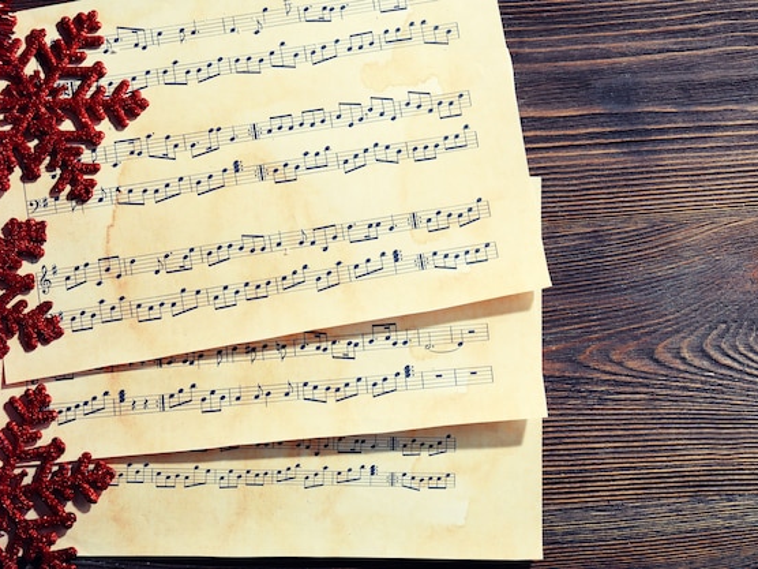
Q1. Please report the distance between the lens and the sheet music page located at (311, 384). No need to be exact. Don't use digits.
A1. Five hundred thirty-seven millimetres.

